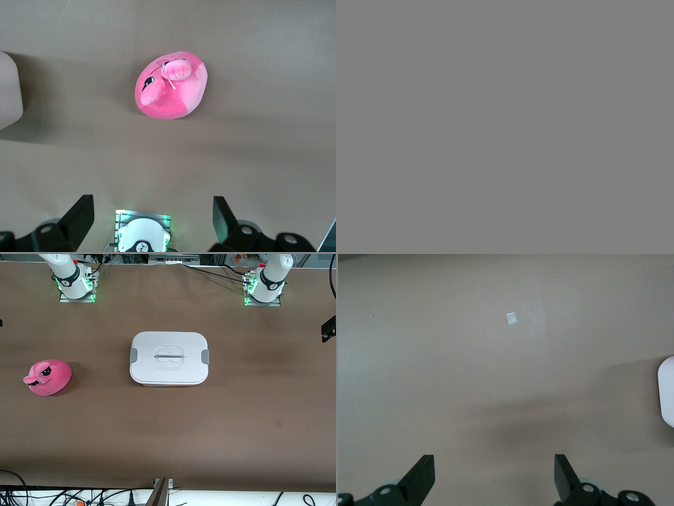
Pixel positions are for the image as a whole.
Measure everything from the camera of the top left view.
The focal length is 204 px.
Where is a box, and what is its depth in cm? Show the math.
Location: (9, 89)
Edge pixels: (11, 58), (11, 123)
Span in pixels = 123 - 58 = 65 px
Real span ≈ 17.1 cm
Depth = focal length · real span / span in pixels = 204 · 17.1 / 65 = 53.7 cm
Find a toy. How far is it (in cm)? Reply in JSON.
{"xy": [171, 87], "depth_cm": 40.4}
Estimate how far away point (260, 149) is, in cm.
62.2
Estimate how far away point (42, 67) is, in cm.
55.0
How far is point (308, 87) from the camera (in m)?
0.56
